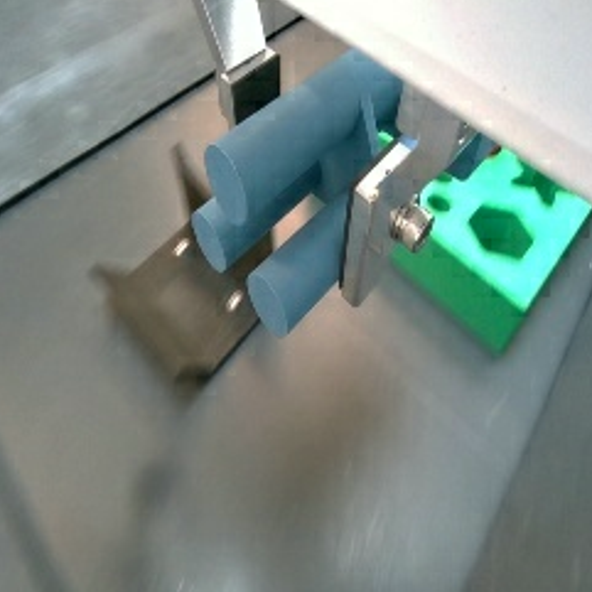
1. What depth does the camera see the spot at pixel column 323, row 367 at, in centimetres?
31.6 centimetres
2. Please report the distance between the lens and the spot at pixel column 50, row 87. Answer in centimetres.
43.6 centimetres
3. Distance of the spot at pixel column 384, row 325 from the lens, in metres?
0.337 metres
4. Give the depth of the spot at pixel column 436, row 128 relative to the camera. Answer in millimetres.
98 millimetres
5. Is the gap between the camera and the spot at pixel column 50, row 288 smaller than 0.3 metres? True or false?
false
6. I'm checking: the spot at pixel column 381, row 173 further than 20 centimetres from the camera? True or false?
false
